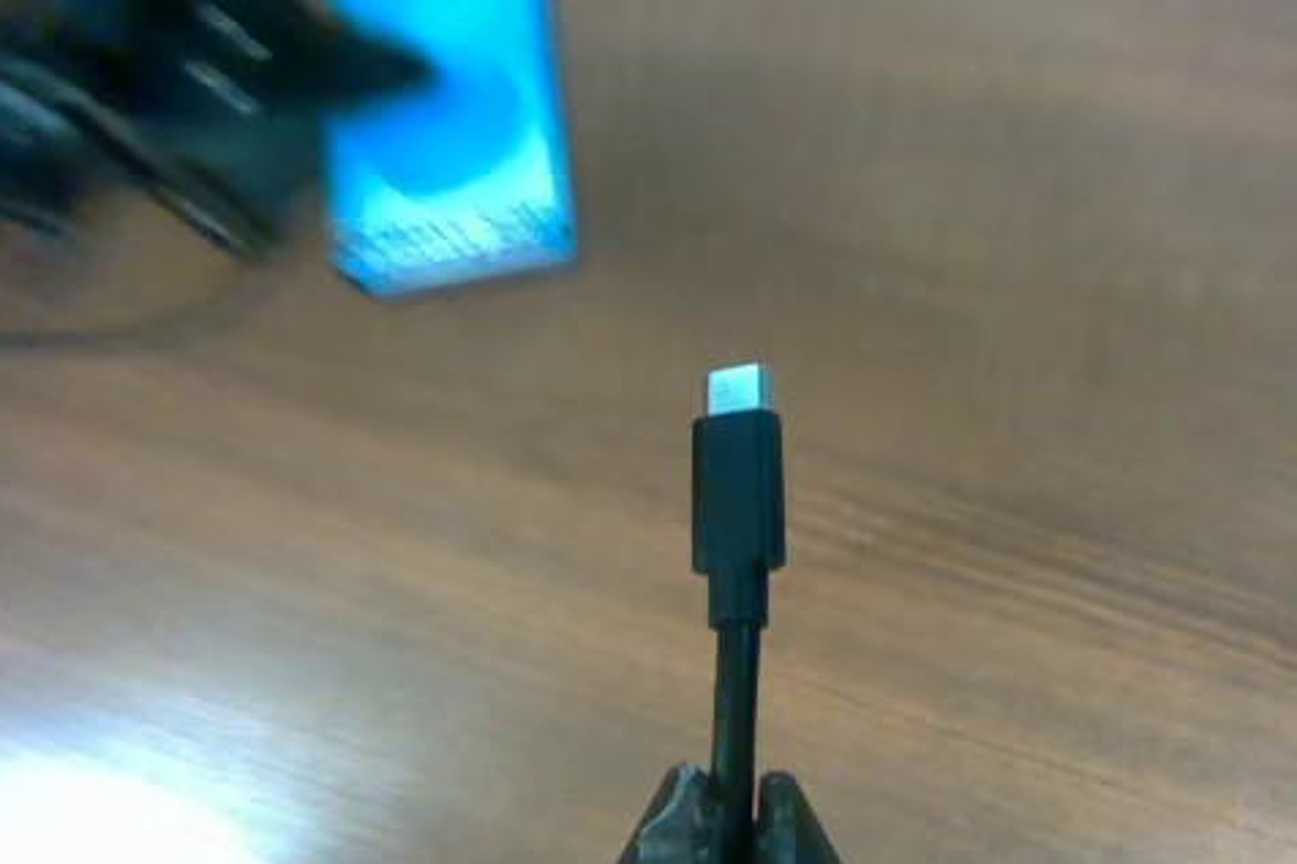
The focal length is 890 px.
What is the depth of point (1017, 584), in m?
0.415
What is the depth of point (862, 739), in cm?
40.6
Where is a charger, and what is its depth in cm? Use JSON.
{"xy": [739, 505], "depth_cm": 10.2}
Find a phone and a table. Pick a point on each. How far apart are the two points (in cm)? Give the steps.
Phone: pixel (448, 164), depth ≈ 28.2 cm
Table: pixel (1189, 328), depth ≈ 44.0 cm
Gap in the image plane ≈ 31.8 cm
Depth gap = 44.0 - 28.2 = 15.8 cm
Straight-line distance = sqrt(gap in the image plane^2 + depth gap^2) = sqrt(31.8^2 + 15.8^2) = 35.5 cm
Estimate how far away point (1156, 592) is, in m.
0.405
